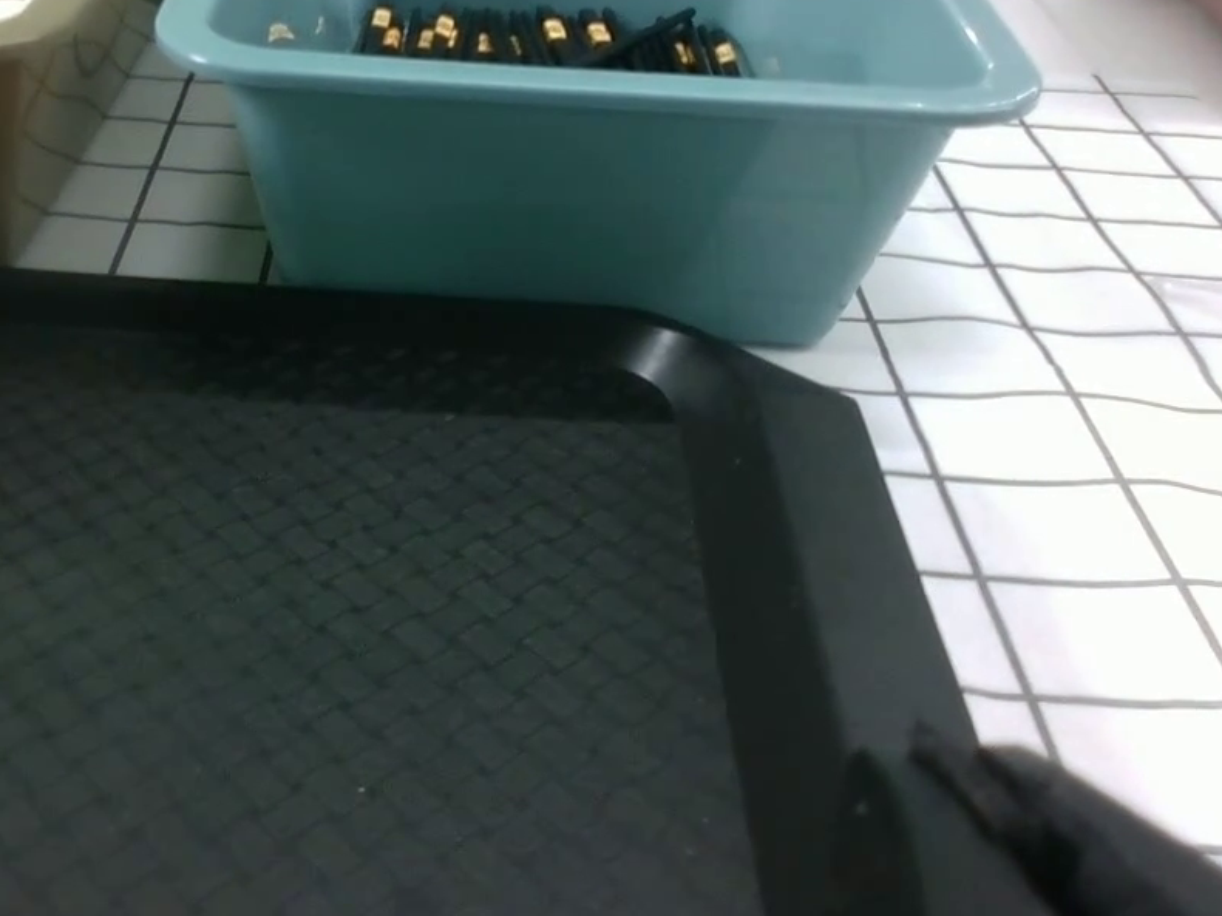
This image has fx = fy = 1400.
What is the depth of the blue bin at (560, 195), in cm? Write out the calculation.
Actual size ≈ 19.3 cm
Edge pixels: (240, 125), (963, 125)
Size in the image = 963 − 240 = 723 px
Depth = focal length × actual size / size in the image = 1400 × 19.3 / 723 = 37.4 cm
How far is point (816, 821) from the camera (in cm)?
27.2
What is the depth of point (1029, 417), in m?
0.422
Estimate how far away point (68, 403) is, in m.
0.396
